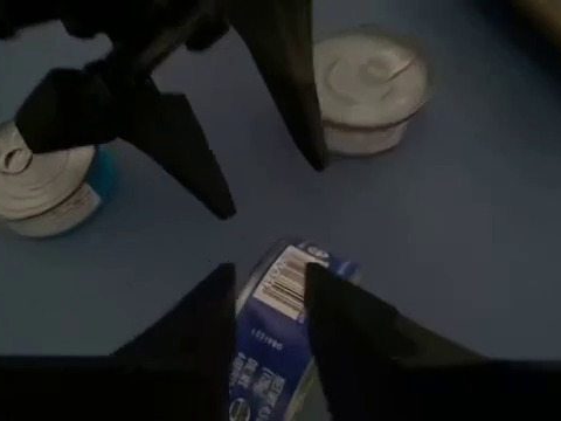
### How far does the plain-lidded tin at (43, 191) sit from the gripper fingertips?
Roughly 17.1 cm

